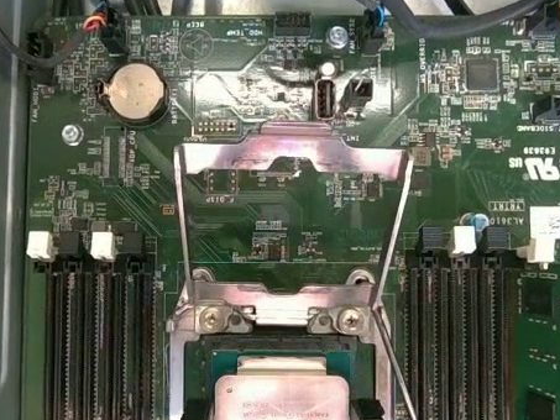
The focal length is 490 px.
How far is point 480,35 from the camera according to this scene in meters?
0.182

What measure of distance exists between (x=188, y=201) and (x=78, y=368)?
0.225 ft

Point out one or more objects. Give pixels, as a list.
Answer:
- cpu cover [291,156]

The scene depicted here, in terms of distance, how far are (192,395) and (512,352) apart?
107mm

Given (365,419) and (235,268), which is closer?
(365,419)

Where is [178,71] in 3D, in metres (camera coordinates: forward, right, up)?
(0.176, -0.036, 0.050)

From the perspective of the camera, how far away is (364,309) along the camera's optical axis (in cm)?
16.7

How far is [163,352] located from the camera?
16.4cm

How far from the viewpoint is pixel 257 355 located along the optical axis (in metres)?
0.158

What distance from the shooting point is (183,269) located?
0.552 ft

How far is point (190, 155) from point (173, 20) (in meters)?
0.076

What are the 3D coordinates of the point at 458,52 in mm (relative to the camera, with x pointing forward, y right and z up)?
(180, 63, 56)

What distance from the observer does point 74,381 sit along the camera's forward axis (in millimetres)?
162

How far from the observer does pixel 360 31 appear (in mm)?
176

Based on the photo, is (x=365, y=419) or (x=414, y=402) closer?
(x=365, y=419)

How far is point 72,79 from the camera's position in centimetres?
17.4

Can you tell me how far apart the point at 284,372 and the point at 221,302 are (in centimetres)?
3.1
